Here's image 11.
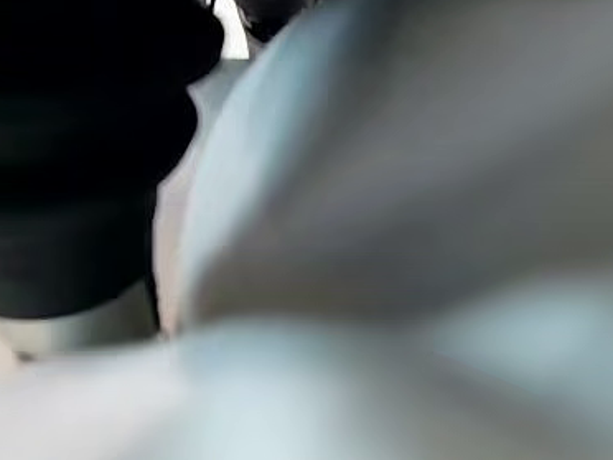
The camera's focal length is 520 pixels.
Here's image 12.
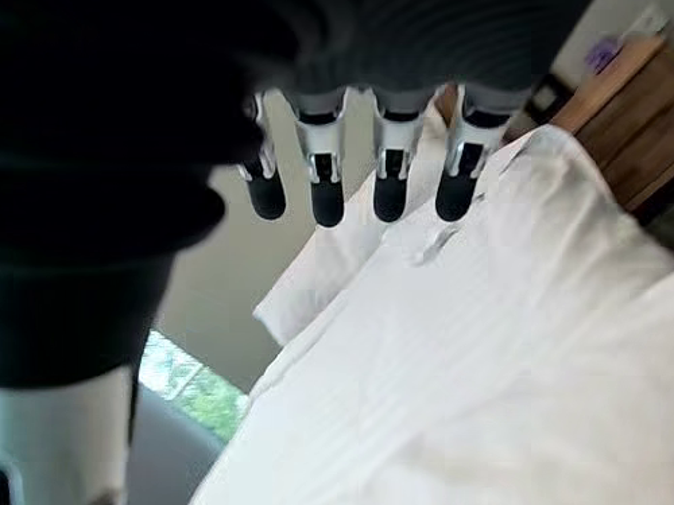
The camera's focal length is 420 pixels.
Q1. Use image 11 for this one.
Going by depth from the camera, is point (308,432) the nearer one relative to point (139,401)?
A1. yes

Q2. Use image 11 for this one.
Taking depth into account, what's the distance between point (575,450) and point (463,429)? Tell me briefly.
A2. Just about 20 millimetres.

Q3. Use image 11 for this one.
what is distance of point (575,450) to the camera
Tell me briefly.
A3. Roughly 98 millimetres.

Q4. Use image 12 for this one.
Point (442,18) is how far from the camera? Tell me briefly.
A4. 73 millimetres or so.

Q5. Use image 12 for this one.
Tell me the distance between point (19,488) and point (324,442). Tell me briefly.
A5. 646 millimetres or so.

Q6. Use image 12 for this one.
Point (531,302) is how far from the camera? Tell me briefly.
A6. Its depth is about 469 millimetres.

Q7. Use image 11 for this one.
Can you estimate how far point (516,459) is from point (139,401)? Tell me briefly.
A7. My estimate is 89 millimetres.

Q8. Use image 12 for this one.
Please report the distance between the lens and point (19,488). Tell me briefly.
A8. I'd say 58 millimetres.

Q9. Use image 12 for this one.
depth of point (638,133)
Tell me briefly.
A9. About 1197 millimetres from the camera.

